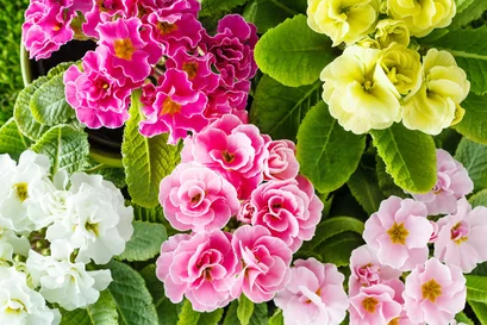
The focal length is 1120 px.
The range offset of the green leaf @ (145,158) beyond the yellow flower @ (360,91) is 84 mm.
The straight-line distance between the green leaf @ (145,158) and point (6,194) is 85 mm.
The depth of the magenta pink flower cluster @ (144,48) is 511 mm.
From the lens, the white flower @ (92,222) is about 505 mm away.
